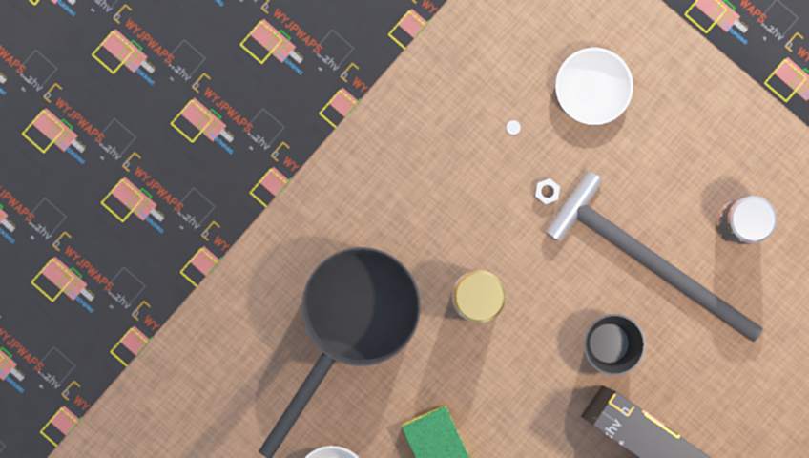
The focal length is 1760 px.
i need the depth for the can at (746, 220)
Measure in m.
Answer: Around 2.48 metres
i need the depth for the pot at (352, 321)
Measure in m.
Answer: Around 2.60 metres
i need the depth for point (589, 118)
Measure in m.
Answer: Around 2.59 metres
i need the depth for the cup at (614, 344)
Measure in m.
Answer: Around 2.59 metres
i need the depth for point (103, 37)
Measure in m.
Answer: Around 3.31 metres
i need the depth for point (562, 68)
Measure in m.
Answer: Around 2.58 metres
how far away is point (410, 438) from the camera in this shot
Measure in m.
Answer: Around 2.56 metres
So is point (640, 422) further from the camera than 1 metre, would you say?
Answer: Yes
